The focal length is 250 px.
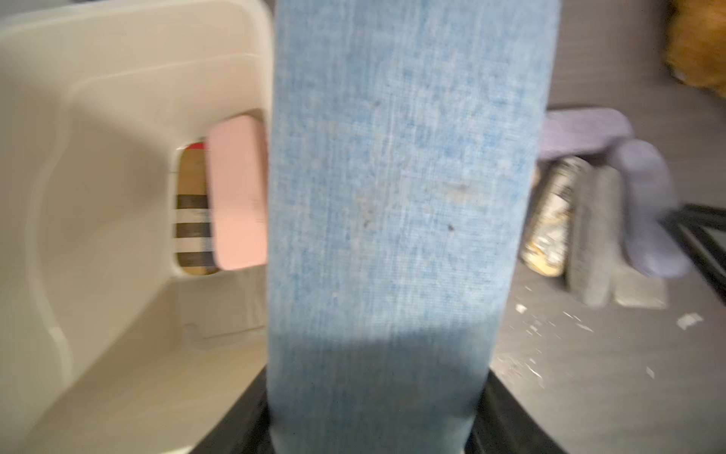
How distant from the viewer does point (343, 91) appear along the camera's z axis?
0.055 m

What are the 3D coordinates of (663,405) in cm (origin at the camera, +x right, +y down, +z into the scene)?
(38.2, 22.9, 32.9)

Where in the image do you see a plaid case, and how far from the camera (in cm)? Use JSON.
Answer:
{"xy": [192, 204], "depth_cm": 33.8}

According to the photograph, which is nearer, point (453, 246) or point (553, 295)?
point (453, 246)

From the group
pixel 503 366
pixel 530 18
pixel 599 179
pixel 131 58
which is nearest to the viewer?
pixel 530 18

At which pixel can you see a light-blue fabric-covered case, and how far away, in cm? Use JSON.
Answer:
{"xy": [393, 196], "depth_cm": 5.8}

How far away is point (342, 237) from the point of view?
0.060 m

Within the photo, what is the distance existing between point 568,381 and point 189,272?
51.5 centimetres

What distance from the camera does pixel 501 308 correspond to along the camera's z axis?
0.066 meters

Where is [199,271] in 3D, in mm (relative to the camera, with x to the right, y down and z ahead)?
(-224, 65, 332)

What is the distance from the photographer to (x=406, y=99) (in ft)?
0.180

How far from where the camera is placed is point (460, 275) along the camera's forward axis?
63 millimetres

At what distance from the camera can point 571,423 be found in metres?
0.323

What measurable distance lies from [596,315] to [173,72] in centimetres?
56.8

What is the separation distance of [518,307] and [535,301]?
0.025 m

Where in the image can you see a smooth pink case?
(236, 196)

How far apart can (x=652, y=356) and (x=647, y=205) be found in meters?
0.198

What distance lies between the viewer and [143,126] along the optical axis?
0.300 m

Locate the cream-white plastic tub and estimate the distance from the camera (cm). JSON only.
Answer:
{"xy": [98, 118], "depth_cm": 25.1}

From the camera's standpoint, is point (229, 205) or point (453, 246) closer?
point (453, 246)

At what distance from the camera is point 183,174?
0.343 m
